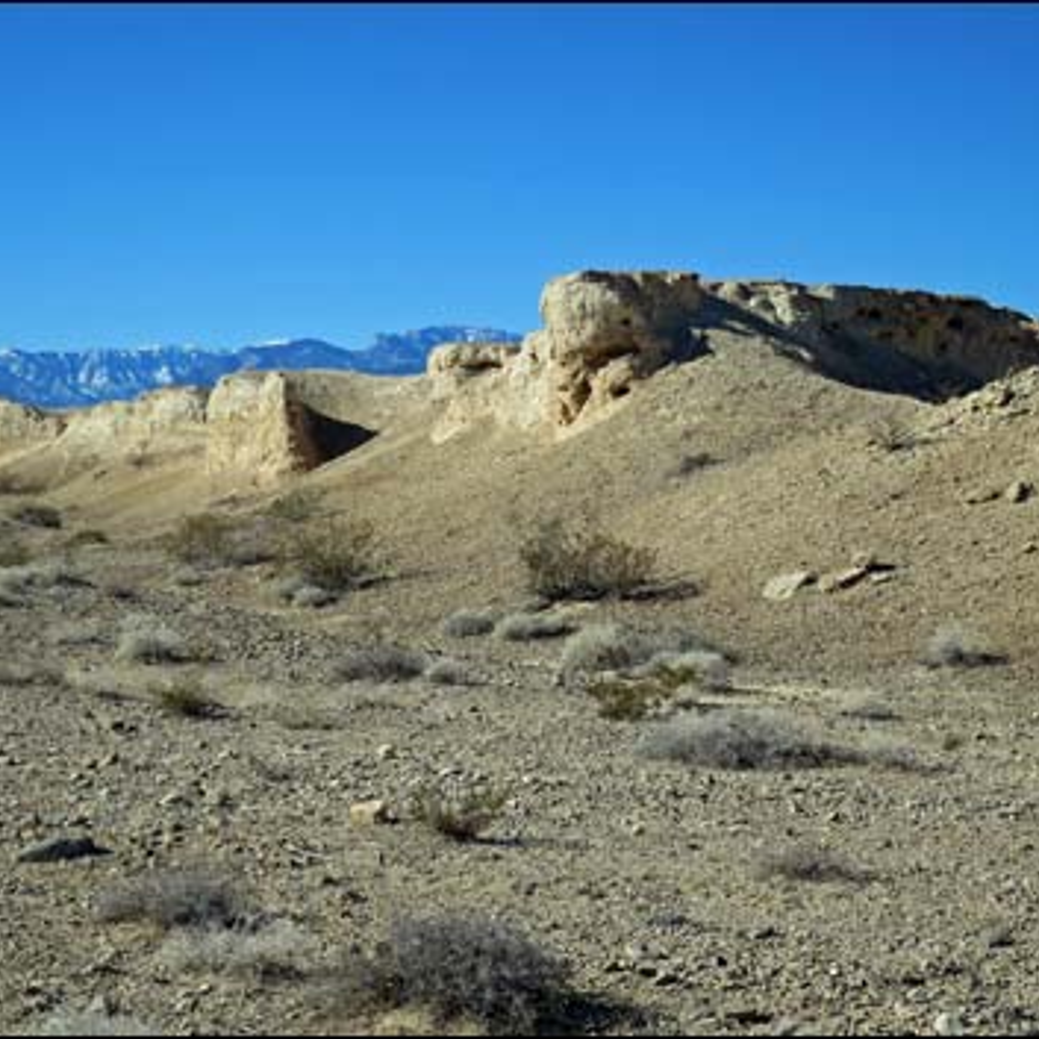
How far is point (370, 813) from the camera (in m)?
9.344
